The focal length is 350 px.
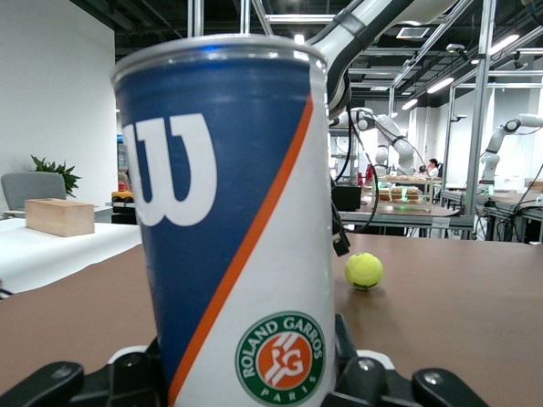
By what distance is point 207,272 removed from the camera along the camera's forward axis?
0.101 meters

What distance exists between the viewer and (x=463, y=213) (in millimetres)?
1794

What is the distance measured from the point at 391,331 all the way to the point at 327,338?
0.421 meters

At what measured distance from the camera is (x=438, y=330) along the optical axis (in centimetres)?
48.4

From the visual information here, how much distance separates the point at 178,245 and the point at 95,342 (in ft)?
1.371

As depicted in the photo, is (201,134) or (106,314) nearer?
(201,134)

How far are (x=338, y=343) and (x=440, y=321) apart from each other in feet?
1.528

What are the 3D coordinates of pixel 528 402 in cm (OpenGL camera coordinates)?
(25.3, -19.6, -33.6)

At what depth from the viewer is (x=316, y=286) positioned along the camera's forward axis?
4.22 inches

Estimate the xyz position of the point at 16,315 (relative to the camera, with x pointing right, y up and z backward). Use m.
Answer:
(-0.365, -0.160, -0.510)

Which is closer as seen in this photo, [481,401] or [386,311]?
[481,401]

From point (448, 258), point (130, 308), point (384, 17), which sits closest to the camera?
point (384, 17)

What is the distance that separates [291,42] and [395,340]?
0.452m

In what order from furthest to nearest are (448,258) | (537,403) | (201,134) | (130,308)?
(448,258) → (130,308) → (537,403) → (201,134)

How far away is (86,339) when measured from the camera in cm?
44.2

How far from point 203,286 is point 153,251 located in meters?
0.019

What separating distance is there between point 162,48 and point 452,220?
6.175 ft

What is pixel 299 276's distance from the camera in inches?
4.09

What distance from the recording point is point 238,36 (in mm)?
90

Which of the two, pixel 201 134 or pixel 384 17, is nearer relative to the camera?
pixel 201 134

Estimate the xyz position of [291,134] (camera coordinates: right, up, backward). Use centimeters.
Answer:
(0.6, 1.9, -9.8)

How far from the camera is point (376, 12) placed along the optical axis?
1.510ft

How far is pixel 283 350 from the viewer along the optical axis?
0.104 m
